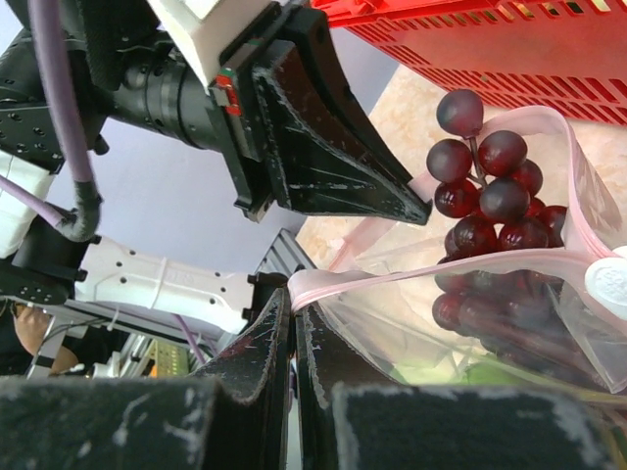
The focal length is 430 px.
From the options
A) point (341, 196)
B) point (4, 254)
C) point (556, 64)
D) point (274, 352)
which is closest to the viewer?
point (274, 352)

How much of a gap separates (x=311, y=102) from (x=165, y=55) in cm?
9.1

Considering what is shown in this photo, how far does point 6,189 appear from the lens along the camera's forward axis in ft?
1.017

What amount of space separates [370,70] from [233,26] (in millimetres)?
671

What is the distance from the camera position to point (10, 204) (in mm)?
339

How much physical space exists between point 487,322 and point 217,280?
0.370 metres

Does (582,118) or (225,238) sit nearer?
(582,118)

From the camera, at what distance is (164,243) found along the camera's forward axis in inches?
31.16

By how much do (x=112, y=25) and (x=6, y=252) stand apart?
0.291 meters

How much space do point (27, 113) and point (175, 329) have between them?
2.322 ft

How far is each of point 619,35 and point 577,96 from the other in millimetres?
126

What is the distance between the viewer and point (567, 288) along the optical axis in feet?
0.552

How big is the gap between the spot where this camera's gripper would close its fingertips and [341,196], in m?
0.100

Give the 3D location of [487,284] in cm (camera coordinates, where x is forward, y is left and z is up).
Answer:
(18.7, -7.7, -2.2)

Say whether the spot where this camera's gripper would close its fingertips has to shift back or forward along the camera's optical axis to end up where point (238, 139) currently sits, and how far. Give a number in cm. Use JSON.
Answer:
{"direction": "forward", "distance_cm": 5.4}

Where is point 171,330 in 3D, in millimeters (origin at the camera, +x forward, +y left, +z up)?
(879, 297, -200)

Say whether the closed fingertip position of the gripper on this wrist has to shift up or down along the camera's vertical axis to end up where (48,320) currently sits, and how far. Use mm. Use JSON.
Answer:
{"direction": "down", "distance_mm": 129}

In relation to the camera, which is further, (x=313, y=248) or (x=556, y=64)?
(x=313, y=248)

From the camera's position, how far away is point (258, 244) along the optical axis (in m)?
0.867

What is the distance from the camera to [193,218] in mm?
795

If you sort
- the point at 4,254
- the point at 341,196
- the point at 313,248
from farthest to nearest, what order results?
the point at 313,248, the point at 4,254, the point at 341,196

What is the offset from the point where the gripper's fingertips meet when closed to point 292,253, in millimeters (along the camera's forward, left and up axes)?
(647, 33, -13)

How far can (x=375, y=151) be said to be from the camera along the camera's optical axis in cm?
22.0

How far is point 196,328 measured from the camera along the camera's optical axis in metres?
0.886

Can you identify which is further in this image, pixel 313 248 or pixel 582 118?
pixel 313 248

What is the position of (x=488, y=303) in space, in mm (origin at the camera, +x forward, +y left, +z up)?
(191, -78, -31)

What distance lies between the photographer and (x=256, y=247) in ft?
2.846
